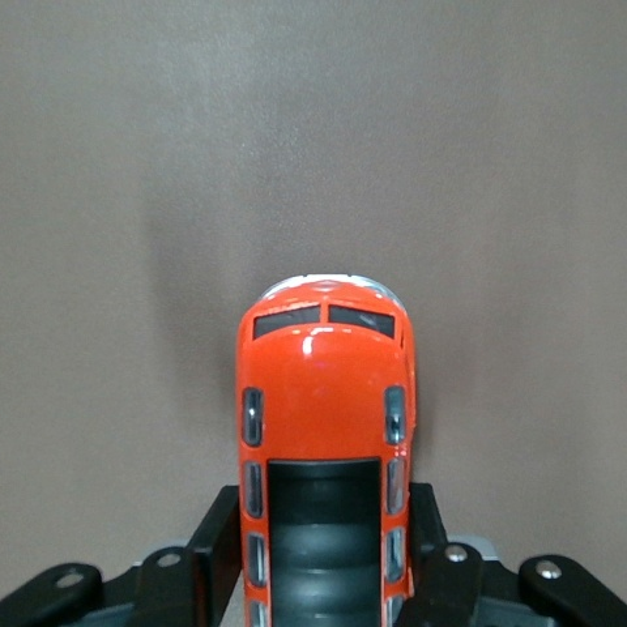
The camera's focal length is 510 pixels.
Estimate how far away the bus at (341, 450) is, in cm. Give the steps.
True size ≈ 4.2 cm
Edge pixels: (239, 450), (410, 450)
Size in the image = 410 - 239 = 171 px
Distance = focal length · true size / size in the image = 510 · 4.2 / 171 = 12.5 cm
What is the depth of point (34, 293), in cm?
16.4
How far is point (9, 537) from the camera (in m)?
0.170
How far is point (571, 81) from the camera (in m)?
0.167
